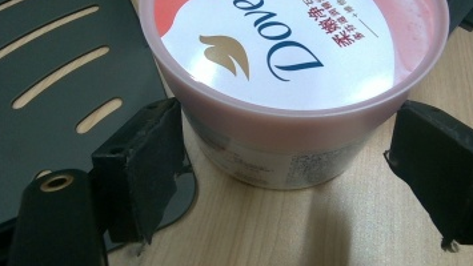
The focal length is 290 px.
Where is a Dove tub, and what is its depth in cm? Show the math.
Position in the image: (295, 32)
Edges: (159, 67), (432, 67)
Apparent size = 432 − 159 = 273 px
Real size ≈ 6.5 cm
Distance from the camera = focal length × real size ÷ apparent size = 290 × 6.5 ÷ 273 = 6.9 cm
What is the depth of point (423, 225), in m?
0.12
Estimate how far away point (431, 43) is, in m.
0.07
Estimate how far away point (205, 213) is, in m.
0.12
